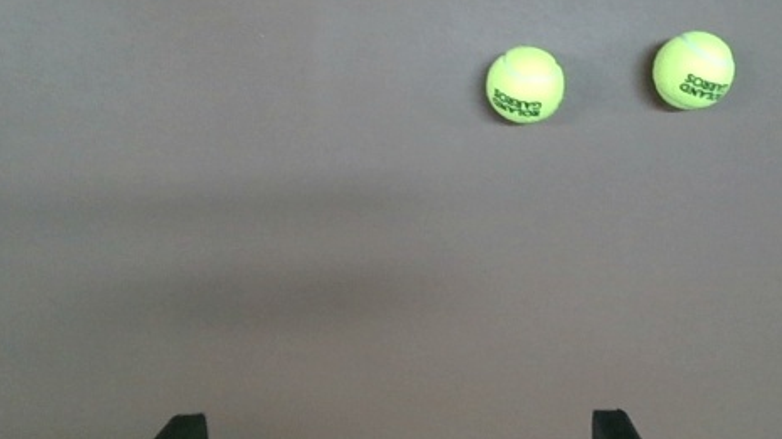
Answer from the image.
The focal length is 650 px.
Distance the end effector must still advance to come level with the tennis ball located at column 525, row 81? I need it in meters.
0.405 m.

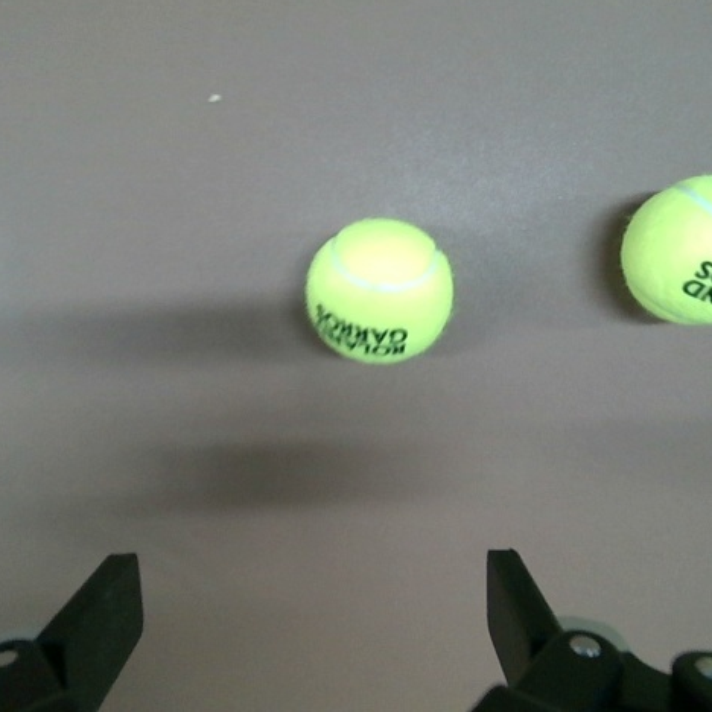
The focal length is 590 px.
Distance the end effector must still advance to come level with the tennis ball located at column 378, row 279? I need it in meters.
0.098 m.

